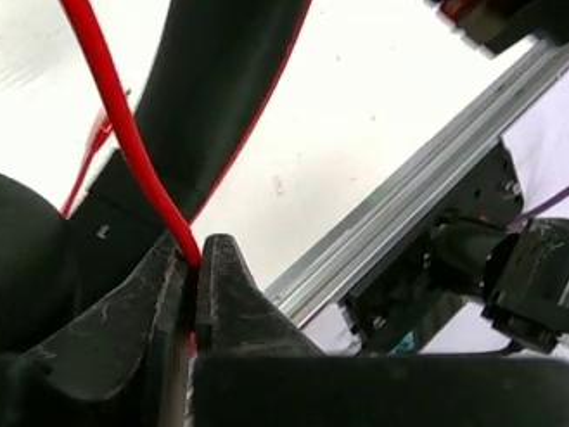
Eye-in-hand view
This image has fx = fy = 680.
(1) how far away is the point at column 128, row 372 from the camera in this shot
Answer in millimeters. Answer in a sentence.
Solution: The depth of the point at column 128, row 372 is 74 mm.
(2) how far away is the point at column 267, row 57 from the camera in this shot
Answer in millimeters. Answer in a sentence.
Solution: The depth of the point at column 267, row 57 is 159 mm.
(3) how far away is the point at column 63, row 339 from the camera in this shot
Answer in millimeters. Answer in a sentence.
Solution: The depth of the point at column 63, row 339 is 86 mm.
